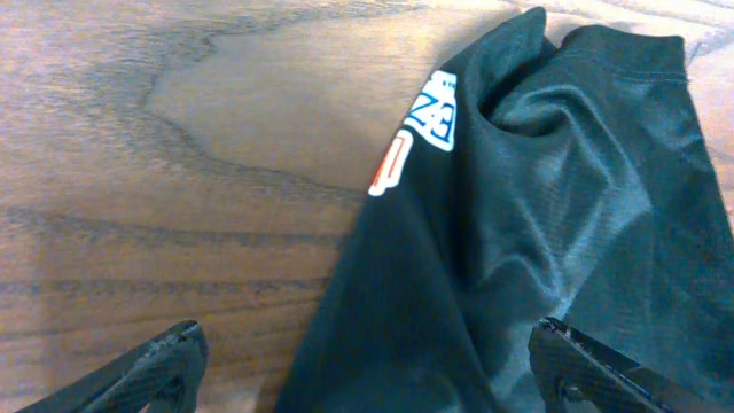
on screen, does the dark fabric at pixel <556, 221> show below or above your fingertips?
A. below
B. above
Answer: B.
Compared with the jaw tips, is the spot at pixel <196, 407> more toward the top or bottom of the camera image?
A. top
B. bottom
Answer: B.
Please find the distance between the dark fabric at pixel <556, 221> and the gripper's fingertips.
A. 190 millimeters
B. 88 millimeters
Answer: B.
